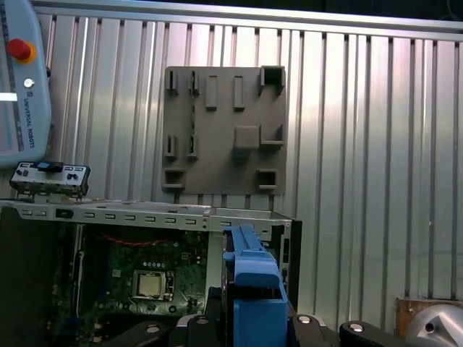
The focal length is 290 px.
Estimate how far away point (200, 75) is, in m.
0.482
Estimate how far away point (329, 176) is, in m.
0.489
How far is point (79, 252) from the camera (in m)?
0.398
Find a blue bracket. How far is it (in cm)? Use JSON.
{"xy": [261, 318], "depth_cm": 10.6}
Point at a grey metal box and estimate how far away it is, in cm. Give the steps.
Position in the image: (226, 122)
Opposite edges: (224, 68), (224, 193)
Size in the image = 193 − 68 = 125 px
Physical size ≈ 21.2 cm
Distance = focal length × physical size / size in the image = 290 × 21.2 / 125 = 49.2 cm
